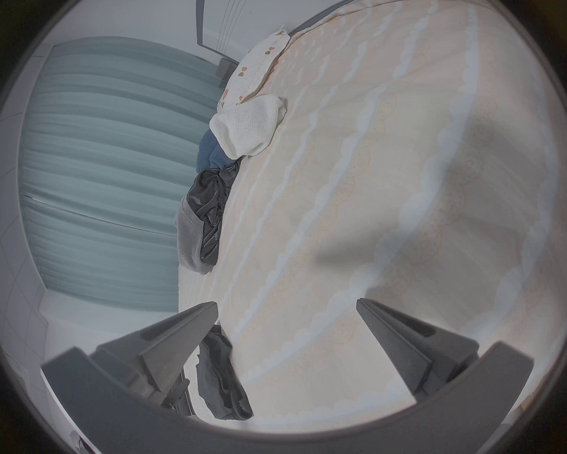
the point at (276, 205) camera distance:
204 millimetres
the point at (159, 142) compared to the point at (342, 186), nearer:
the point at (342, 186)
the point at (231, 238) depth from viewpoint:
309 millimetres
